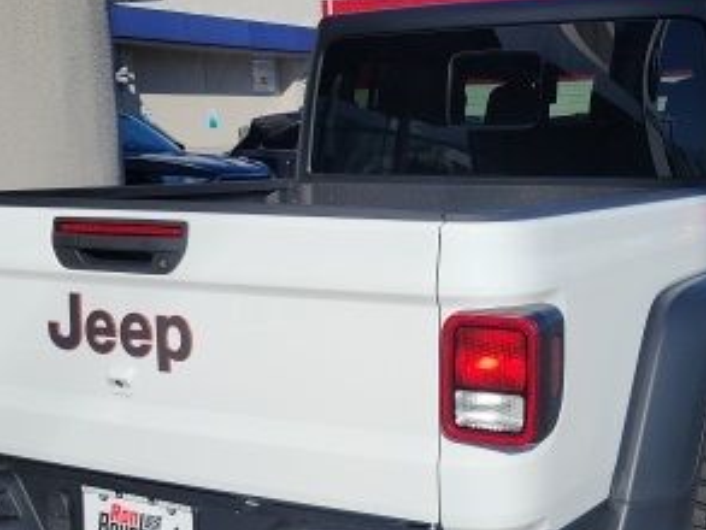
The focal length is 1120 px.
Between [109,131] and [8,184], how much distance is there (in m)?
1.06

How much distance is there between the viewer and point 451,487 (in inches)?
89.1

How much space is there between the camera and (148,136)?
12306 millimetres

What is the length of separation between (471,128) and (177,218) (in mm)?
1733

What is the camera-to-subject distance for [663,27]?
3.64 metres

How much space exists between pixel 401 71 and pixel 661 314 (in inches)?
72.7

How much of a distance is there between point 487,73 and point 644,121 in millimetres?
636

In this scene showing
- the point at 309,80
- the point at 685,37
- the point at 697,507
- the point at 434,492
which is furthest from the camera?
the point at 309,80

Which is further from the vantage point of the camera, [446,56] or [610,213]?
[446,56]

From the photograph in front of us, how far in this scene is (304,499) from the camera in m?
2.46

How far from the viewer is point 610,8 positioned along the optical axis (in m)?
3.73

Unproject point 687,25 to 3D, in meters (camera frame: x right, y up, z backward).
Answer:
(1.07, 0.76, -3.60)

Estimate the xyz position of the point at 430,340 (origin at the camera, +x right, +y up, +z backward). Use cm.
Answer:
(16, -15, -225)

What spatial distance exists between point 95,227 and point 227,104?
28965 millimetres

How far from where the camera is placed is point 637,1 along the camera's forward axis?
372cm

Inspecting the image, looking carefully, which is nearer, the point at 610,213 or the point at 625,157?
the point at 610,213

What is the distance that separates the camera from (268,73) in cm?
3316

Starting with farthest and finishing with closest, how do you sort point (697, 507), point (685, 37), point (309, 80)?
point (309, 80), point (685, 37), point (697, 507)

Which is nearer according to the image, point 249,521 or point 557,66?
point 249,521

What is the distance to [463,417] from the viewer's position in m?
2.24

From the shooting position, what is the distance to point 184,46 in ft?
92.5

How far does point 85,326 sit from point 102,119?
4.92 meters

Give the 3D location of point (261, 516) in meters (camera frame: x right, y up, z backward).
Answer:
(-0.21, -0.57, -2.51)
